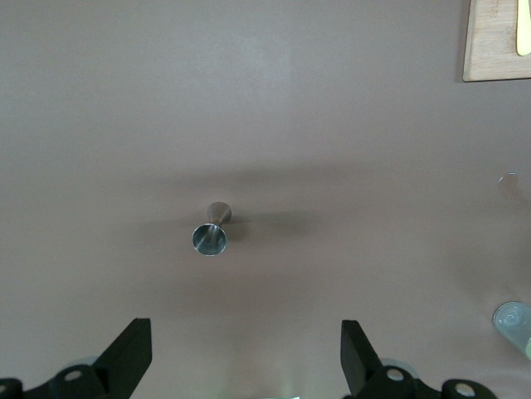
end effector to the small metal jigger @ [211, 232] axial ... 29 cm
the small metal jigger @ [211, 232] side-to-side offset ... left: 7 cm
